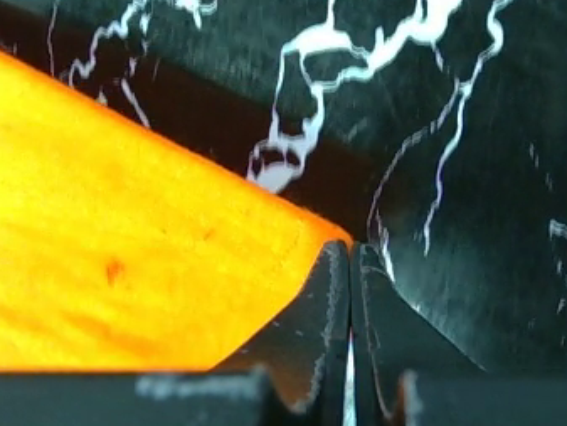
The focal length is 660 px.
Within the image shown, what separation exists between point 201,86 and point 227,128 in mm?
15

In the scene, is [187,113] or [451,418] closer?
[451,418]

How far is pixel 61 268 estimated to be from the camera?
23.0cm

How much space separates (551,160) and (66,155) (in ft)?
0.498

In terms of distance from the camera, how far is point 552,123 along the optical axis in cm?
17.3

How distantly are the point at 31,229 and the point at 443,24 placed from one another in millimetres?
150

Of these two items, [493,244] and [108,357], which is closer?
[493,244]

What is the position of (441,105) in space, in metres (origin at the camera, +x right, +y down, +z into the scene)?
(0.045, -0.030, 0.182)

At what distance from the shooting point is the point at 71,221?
0.226 metres

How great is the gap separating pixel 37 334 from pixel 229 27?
0.408 feet

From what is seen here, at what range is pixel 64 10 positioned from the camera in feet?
0.696

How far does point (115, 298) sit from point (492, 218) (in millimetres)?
126

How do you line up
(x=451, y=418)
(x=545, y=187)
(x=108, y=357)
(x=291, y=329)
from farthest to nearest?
(x=108, y=357) → (x=545, y=187) → (x=291, y=329) → (x=451, y=418)

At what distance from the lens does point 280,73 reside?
19.4 centimetres

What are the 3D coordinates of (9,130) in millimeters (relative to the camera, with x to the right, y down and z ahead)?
(-90, -28, 226)

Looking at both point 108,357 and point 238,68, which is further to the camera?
point 108,357

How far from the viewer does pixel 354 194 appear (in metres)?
0.195

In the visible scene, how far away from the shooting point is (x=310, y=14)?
18.8cm

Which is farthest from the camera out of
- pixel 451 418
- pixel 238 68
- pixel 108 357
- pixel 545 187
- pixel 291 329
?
pixel 108 357

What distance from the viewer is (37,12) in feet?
0.706

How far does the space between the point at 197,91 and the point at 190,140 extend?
0.050 feet

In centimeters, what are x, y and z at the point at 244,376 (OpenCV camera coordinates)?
(-0.2, 0.9, 3.6)

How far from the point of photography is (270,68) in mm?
195
